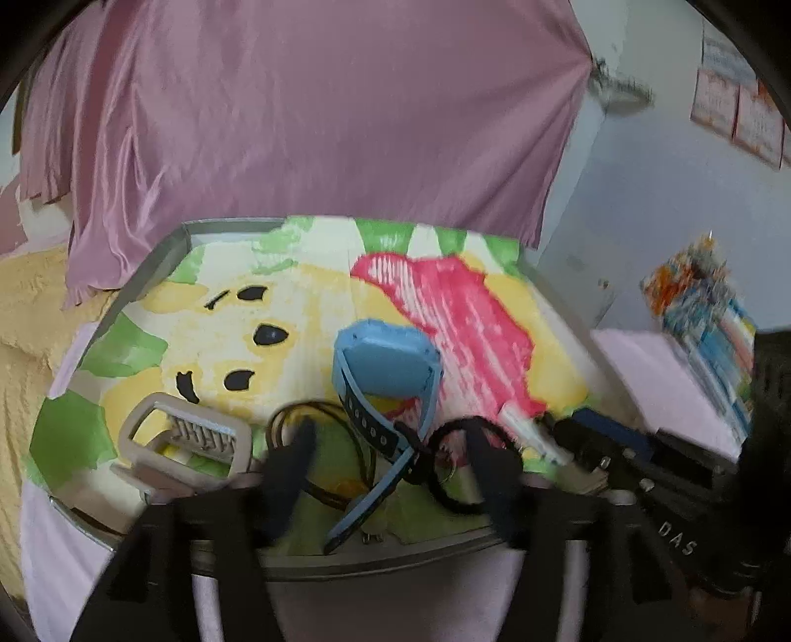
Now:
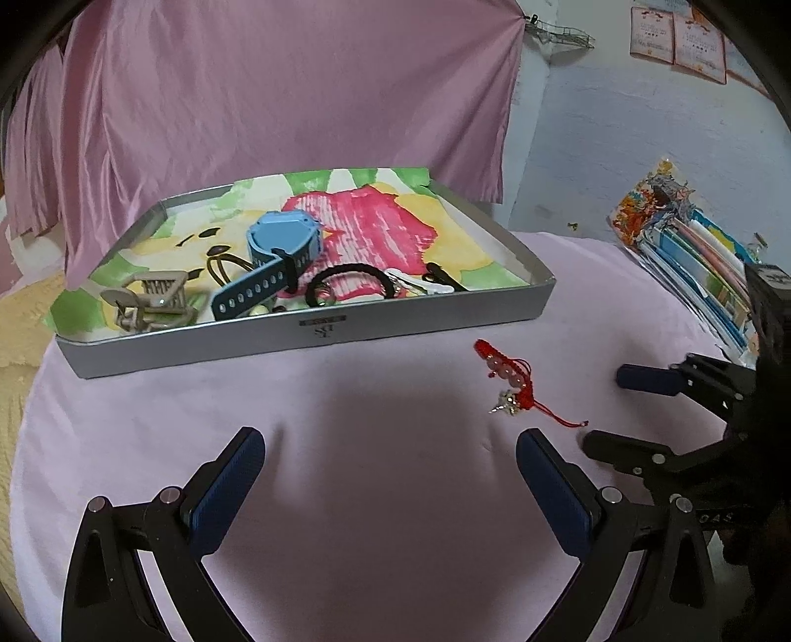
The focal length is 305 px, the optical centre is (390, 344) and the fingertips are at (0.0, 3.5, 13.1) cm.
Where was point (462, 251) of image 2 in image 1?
[560, 373]
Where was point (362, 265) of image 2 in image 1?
[483, 419]
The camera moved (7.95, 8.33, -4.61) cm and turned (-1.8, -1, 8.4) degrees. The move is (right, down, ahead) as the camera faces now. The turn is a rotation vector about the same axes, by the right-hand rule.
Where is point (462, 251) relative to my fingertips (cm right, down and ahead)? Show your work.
In image 1: (560, 373)
Lens distortion: too large to triangulate
Depth by eye ≈ 27.0 cm
Right of the camera ≈ 6.8 cm
Down from the camera ≈ -8.7 cm
Offset = (right, down, depth) − fingertips = (6.8, -8.7, 27.0) − (0.0, 3.5, 13.1) = (6.8, -12.2, 13.9) cm
If I closed now, would that point be between the fingertips? no
